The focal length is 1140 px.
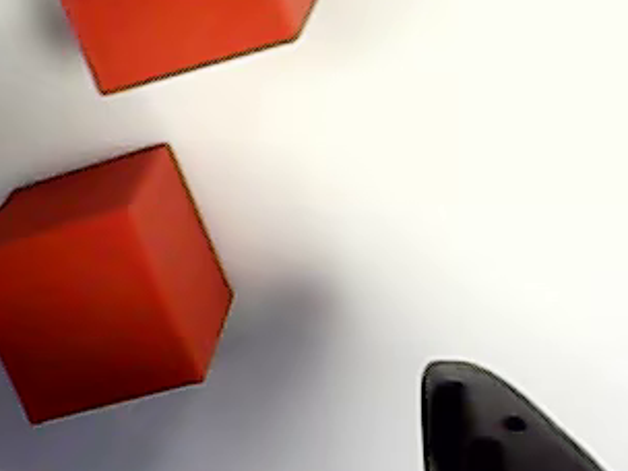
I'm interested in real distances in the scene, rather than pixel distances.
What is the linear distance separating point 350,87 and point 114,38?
3.2 centimetres

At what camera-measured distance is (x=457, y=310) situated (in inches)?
5.50

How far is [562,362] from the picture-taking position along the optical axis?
0.141 m

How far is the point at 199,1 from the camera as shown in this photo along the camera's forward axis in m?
0.108

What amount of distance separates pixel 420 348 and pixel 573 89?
3.8 centimetres

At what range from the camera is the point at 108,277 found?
121 millimetres

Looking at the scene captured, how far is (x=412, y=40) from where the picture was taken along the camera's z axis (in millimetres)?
128

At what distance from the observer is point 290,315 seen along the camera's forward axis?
14.2 centimetres

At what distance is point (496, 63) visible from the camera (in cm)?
12.9

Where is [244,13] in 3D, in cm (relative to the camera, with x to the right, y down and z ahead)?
(-0.7, -2.1, 10.8)

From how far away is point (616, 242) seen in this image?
0.441ft

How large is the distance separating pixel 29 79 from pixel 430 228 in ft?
0.172

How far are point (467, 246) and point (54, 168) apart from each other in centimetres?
5.2

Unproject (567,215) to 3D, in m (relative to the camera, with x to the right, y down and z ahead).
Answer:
(0.030, -0.002, 0.134)

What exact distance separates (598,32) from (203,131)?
1.89 inches

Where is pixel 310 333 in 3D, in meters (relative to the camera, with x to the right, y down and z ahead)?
(0.000, 0.012, 0.143)

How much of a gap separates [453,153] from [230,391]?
43 mm

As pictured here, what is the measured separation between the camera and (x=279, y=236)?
5.45 inches
